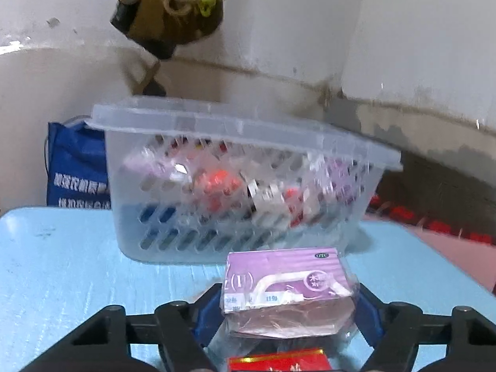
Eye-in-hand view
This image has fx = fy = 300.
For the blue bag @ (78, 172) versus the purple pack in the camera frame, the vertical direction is up.
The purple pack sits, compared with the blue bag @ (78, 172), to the right in the photo.
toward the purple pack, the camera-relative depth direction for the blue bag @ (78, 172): closer
